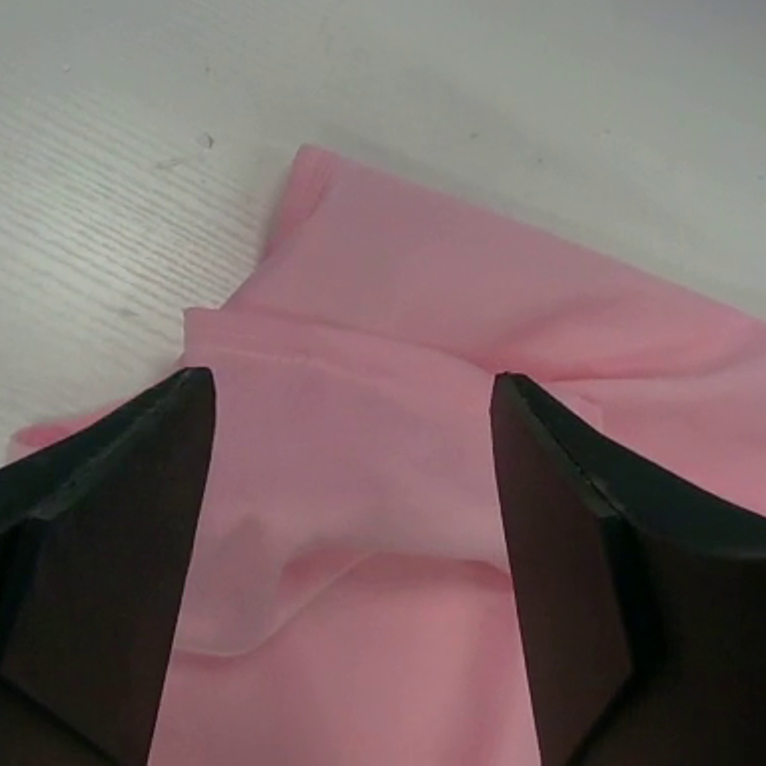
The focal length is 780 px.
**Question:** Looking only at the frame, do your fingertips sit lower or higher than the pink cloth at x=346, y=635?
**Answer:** higher

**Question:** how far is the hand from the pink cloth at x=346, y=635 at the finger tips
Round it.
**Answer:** 14 centimetres

